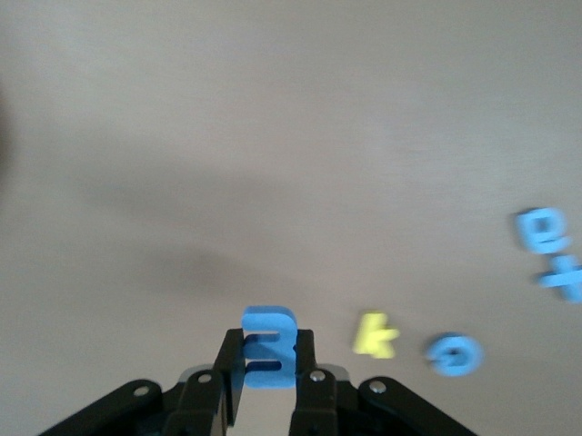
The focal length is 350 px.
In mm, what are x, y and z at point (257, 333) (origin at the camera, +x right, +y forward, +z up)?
(-15, 152, -50)

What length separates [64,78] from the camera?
0.828 ft

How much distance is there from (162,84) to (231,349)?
0.650 ft

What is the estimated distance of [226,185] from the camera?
25.8cm

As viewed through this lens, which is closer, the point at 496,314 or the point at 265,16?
the point at 265,16

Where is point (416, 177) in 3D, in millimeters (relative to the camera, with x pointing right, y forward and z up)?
(88, 251, 30)

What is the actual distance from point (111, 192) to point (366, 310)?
0.211 meters

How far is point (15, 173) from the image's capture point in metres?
0.264

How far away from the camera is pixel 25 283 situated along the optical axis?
276 millimetres

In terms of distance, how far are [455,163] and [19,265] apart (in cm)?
34.0

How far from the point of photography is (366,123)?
9.75 inches

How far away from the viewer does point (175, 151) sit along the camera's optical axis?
0.256m

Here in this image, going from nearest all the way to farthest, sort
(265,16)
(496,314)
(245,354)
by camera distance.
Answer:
(245,354), (265,16), (496,314)

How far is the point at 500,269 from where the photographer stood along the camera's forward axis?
0.844 ft

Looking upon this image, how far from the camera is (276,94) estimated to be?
9.75 inches

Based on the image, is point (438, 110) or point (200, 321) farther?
point (200, 321)

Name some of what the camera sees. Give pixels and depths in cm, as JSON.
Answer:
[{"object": "blue letter", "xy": [269, 356], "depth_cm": 14.8}]

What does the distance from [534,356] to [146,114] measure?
34.1 cm
